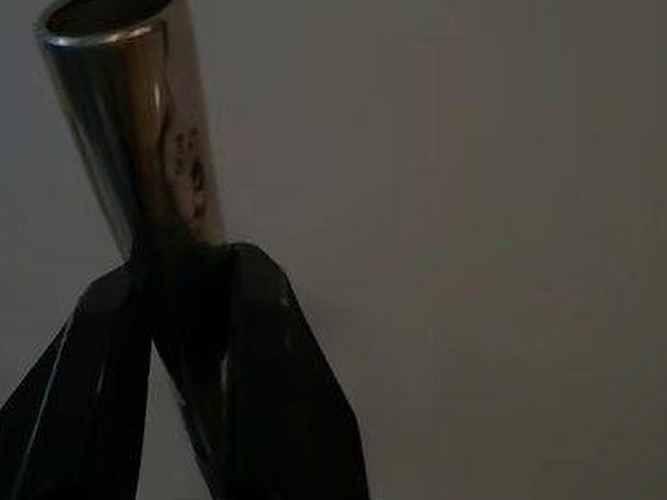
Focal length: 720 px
The spot at column 623, row 224 sits 0.332 meters from the camera.
The spot at column 509, row 296 sits 0.369 meters from the camera.
The spot at column 572, row 243 sits 0.343 meters from the camera.
